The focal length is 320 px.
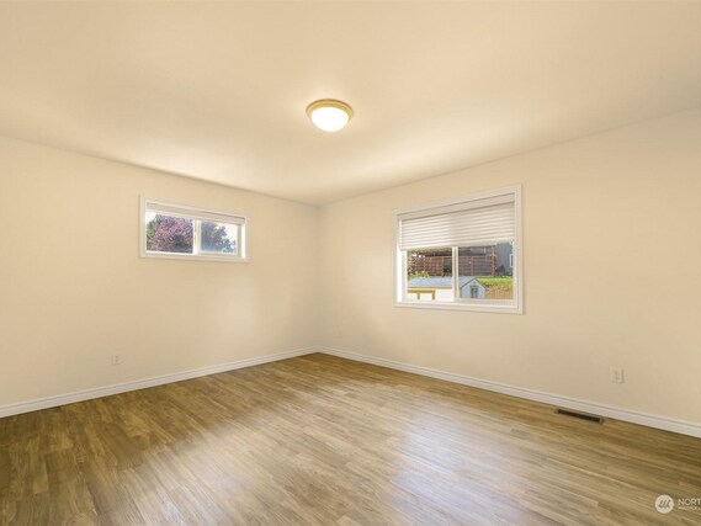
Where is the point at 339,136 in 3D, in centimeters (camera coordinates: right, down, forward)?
(-10, -118, 295)

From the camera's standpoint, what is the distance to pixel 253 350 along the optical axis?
15.3 ft

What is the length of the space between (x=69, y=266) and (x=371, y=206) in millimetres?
3634

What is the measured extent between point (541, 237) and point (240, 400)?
3.48 metres

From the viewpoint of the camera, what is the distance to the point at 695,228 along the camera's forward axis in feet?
8.04

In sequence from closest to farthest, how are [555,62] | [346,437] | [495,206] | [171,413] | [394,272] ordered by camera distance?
[555,62] < [346,437] < [171,413] < [495,206] < [394,272]

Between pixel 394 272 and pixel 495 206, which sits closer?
pixel 495 206

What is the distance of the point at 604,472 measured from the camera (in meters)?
1.97

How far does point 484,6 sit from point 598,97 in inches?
54.5

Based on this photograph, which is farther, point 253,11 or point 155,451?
point 155,451

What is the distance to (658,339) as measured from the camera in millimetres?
2575

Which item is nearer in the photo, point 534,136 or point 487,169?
point 534,136

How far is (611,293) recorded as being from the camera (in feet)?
9.16

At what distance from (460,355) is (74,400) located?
4105mm

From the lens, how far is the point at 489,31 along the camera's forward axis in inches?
67.2

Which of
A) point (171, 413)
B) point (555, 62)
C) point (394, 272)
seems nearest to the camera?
point (555, 62)

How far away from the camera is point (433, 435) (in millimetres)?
2480

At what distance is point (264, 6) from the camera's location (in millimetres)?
1561

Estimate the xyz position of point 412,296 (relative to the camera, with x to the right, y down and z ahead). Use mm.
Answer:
(870, 470, 4483)

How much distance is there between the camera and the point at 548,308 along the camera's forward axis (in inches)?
124

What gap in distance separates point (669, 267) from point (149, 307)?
5078 millimetres

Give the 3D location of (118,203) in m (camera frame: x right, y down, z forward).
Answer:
(-2.56, -0.65, 3.54)

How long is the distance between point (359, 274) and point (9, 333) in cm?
385
